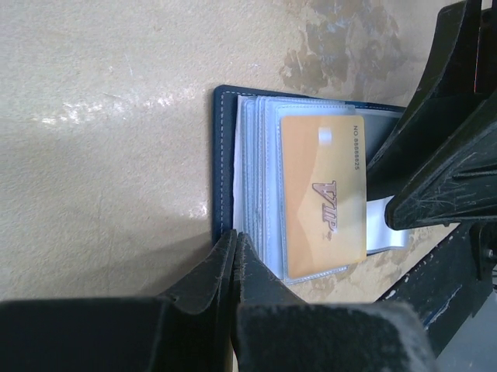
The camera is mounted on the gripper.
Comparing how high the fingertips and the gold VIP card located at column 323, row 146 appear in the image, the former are lower.
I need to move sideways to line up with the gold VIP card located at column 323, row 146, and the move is 0.046m to the right.
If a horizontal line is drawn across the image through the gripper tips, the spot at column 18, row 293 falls below it.
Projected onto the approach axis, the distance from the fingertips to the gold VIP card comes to 0.043m.
